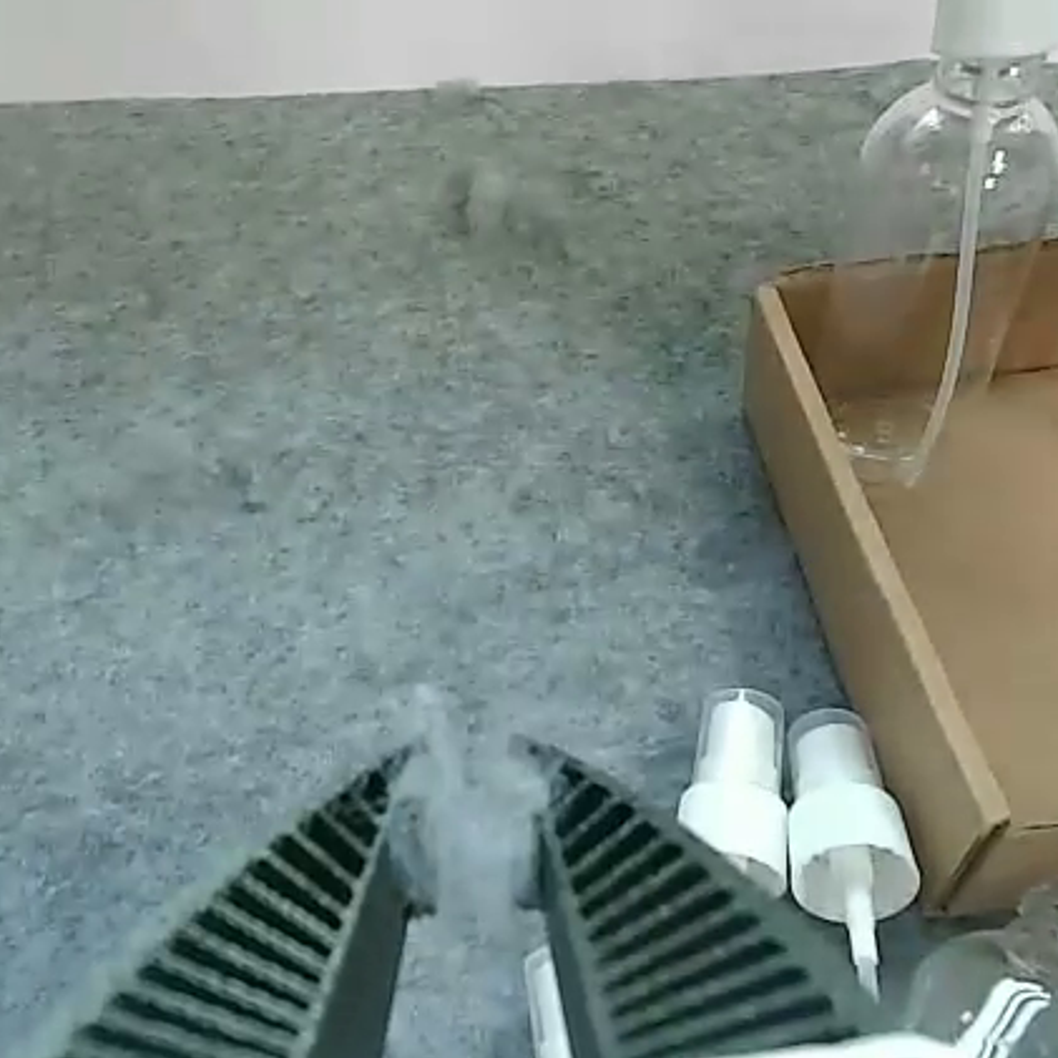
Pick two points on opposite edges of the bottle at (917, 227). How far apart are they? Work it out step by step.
True size ~ 4.1 cm
Opposite edges: (849, 207), (1030, 261)
Size in pixels = sqrt((1030 - 849)**2 + (261 - 207)**2) = 189 px
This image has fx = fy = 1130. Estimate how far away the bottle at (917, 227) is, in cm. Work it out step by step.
Depth = focal length * true size / size in pixels = 1130 * 4.1 / 189 = 24.5 cm
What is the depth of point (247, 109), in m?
0.417
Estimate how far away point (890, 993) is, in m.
0.220
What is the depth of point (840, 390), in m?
0.304
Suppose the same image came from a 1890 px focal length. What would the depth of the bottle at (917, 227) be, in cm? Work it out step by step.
Depth = focal length * true size / size in pixels = 1890 * 4.1 / 189 = 41.0 cm
